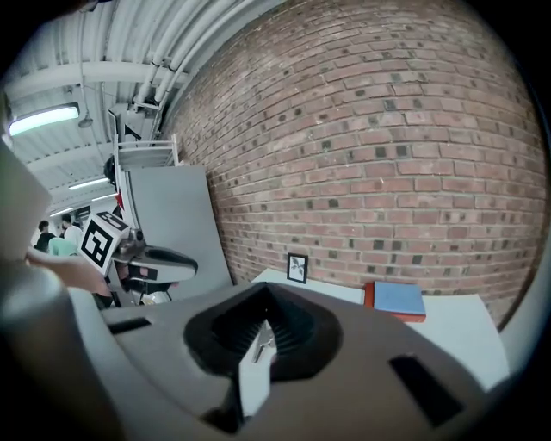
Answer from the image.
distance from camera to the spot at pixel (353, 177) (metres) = 0.428
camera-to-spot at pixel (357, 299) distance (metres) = 0.451
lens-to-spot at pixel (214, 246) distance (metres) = 0.916
